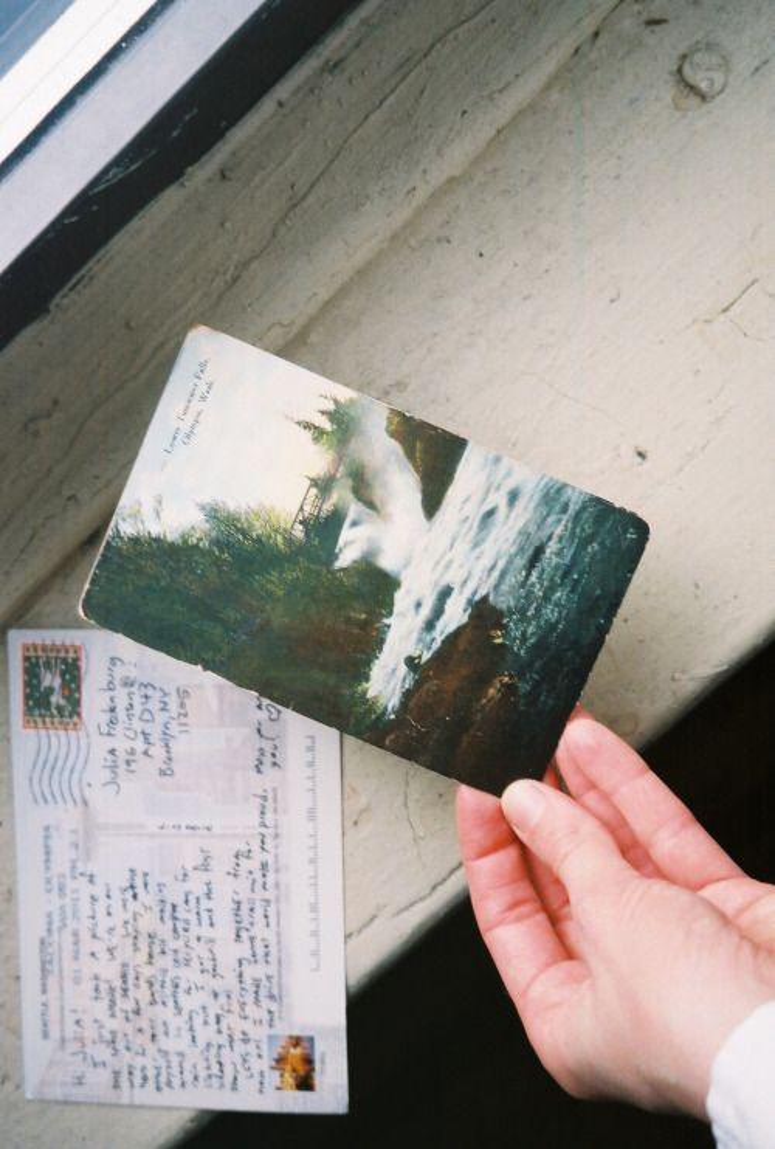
**Question:** Give the depth of the postcard at x=361, y=565 relative to the camera.
[a] 0.408 metres [b] 0.246 metres
**Answer:** a

**Question:** Please tell me the depth of the green stamp at x=51, y=686 as seen from the camera.
[a] 0.443 metres [b] 0.952 metres
**Answer:** a

**Question:** How far does the camera sit from the point at x=89, y=126?
[a] 0.711 metres [b] 0.383 metres [c] 0.206 metres
**Answer:** b

